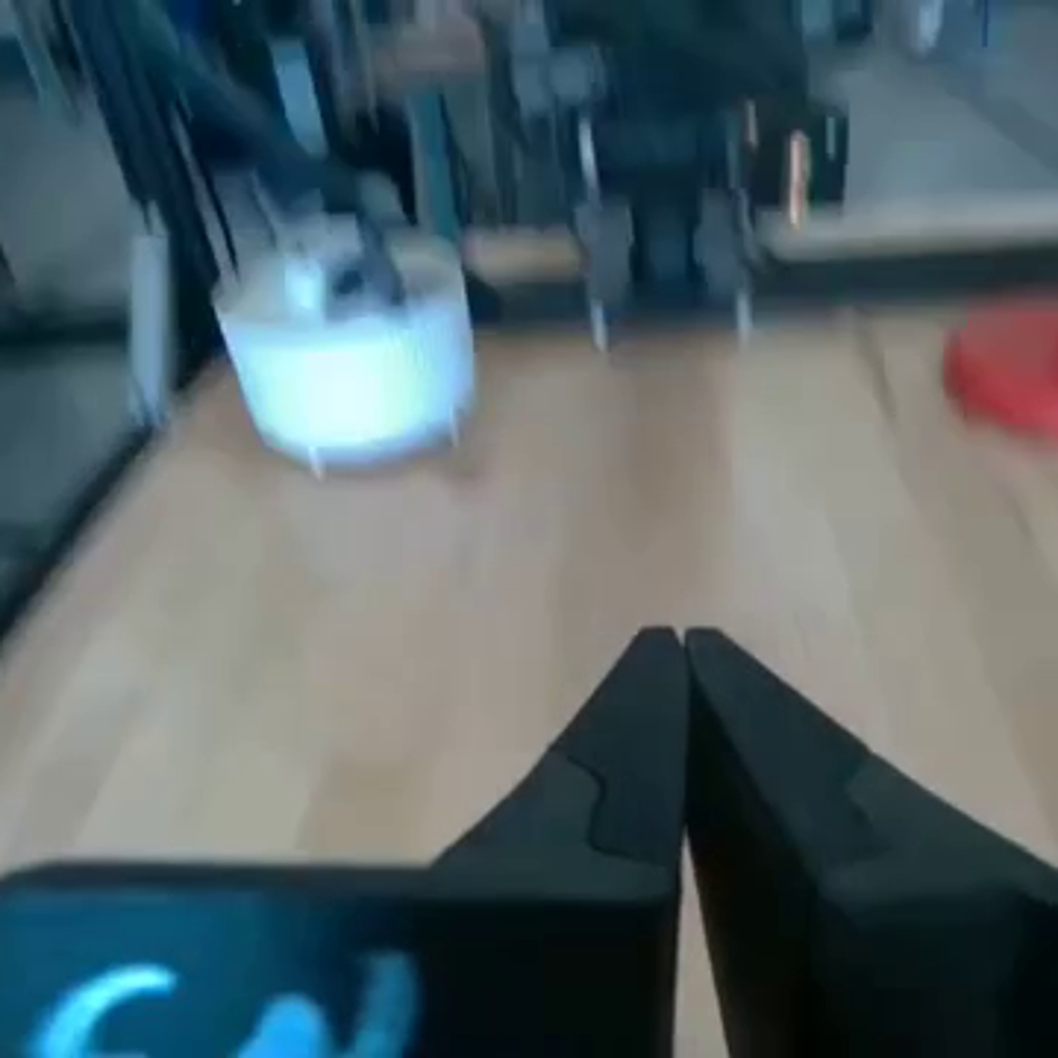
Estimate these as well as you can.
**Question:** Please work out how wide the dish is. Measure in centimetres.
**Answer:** 13.9 centimeters

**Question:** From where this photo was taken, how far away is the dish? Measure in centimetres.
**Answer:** 51.1 centimeters

